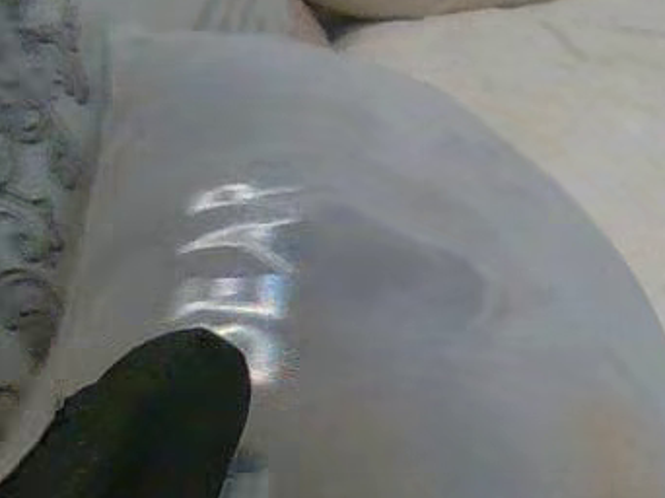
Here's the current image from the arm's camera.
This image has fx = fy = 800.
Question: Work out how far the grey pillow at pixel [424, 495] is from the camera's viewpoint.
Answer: The camera is 13.0 cm from the grey pillow at pixel [424, 495].

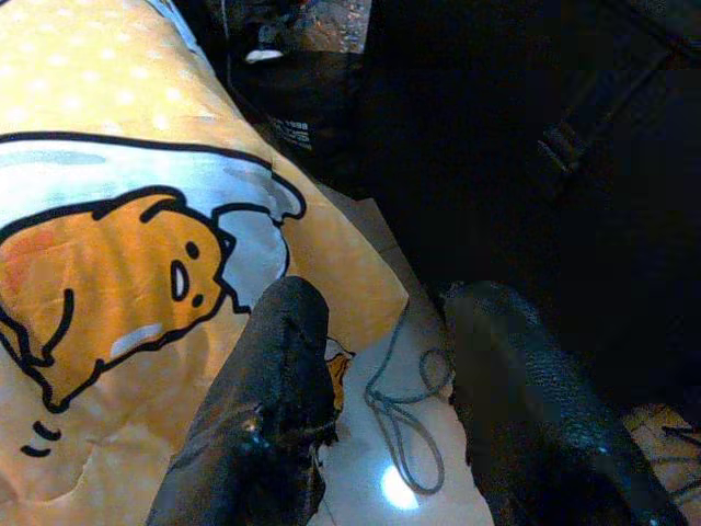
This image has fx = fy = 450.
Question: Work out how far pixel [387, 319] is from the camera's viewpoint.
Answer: The camera is 52.7 cm from pixel [387, 319].

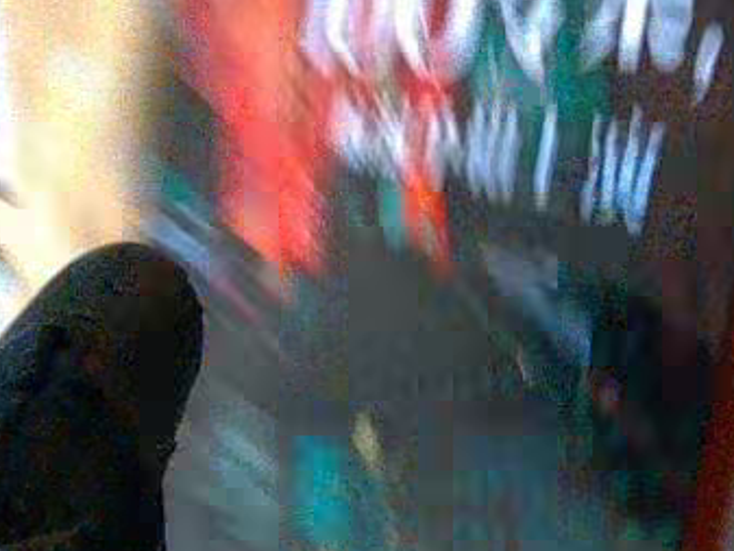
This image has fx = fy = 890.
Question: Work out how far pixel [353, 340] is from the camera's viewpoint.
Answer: The camera is 13.0 cm from pixel [353, 340].

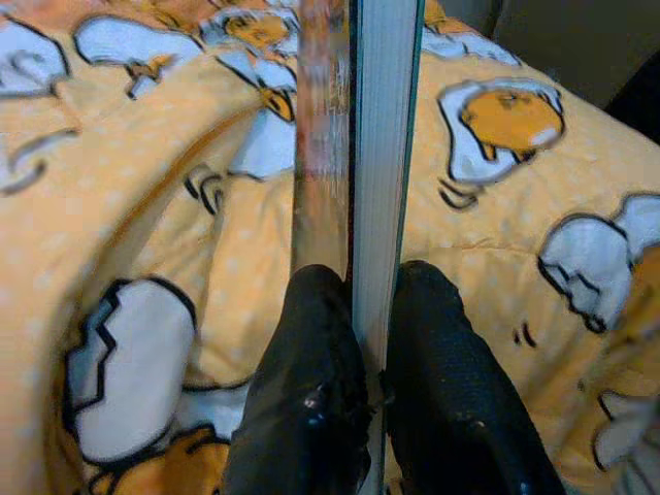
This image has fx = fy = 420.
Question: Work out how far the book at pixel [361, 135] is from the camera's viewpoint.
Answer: The camera is 6.7 cm from the book at pixel [361, 135].

